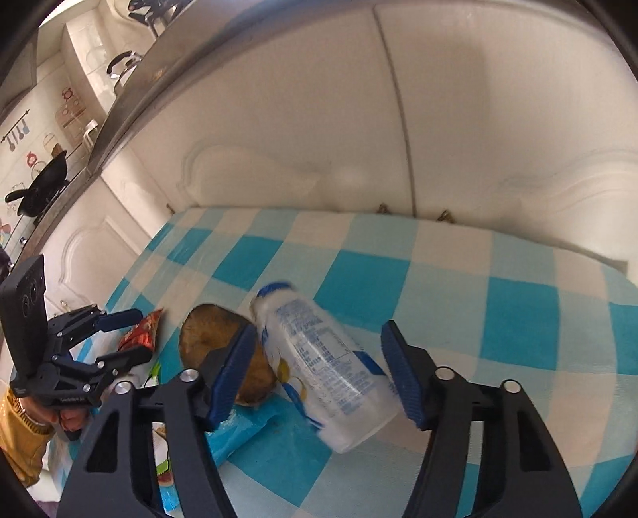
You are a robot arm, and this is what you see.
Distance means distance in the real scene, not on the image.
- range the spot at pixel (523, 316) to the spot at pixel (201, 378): 17 centimetres
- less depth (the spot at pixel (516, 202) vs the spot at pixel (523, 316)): The spot at pixel (523, 316)
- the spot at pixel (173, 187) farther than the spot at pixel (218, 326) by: 19 centimetres
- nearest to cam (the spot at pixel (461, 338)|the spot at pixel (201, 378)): The spot at pixel (201, 378)
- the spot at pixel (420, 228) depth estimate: 17 centimetres
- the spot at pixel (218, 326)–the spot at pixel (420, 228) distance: 16 centimetres
